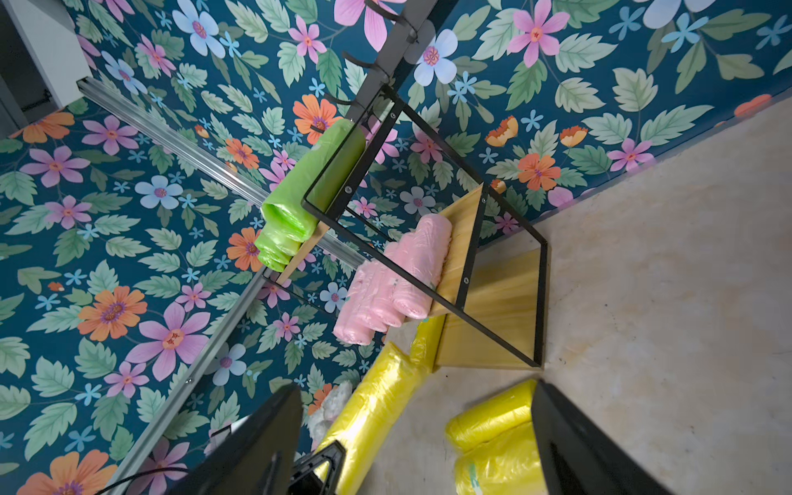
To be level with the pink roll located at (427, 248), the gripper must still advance 0.267 meters.
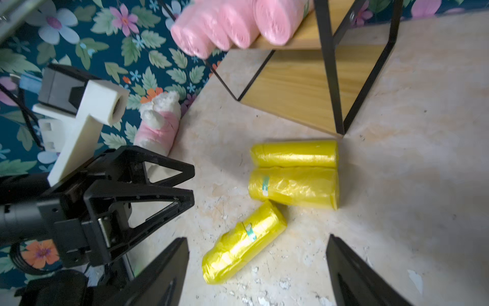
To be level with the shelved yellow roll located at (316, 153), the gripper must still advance 0.164 meters.
